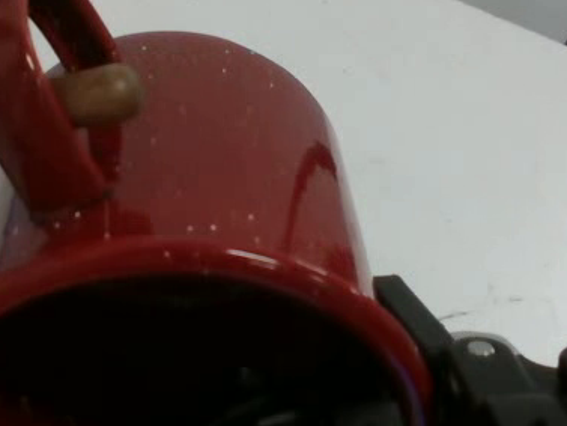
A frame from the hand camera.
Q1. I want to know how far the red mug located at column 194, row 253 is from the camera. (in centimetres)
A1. 12.8 centimetres

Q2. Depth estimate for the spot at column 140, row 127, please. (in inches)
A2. 6.4 inches

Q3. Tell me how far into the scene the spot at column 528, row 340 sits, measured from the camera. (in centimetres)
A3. 37.7 centimetres

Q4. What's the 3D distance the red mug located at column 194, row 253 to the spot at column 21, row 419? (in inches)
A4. 3.1 inches

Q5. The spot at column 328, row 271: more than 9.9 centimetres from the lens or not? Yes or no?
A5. yes

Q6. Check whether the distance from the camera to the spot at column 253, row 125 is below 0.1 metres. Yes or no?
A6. no

